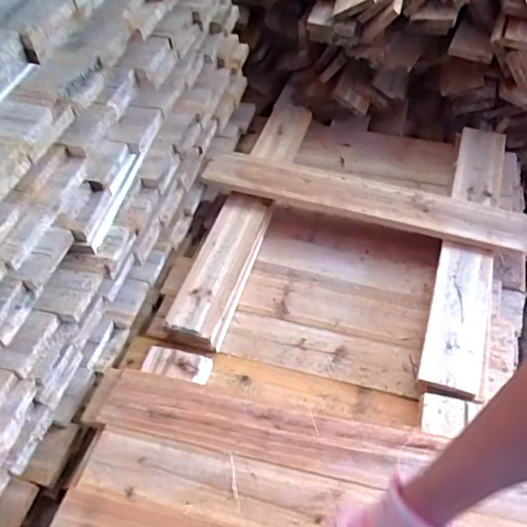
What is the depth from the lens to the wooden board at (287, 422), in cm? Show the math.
Edges: (96, 390), (423, 463)
Actual span across the view ≈ 37.7 cm
Apparent span = sqrt((423 - 96)^2 + (463 - 390)^2) = 335 px
Focal length ≈ 520 px
Depth = focal length * actual span / apparent span = 520 * 37.7 / 335 = 58.5 cm
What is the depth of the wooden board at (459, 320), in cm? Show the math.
Edges: (473, 249), (447, 391)
Actual span across the view ≈ 19.7 cm
Apparent span = sqrt((473 - 447)^2 + (391 - 249)^2) = 144 px
Depth = focal length * actual span / apparent span = 520 * 19.7 / 144 = 71.1 cm
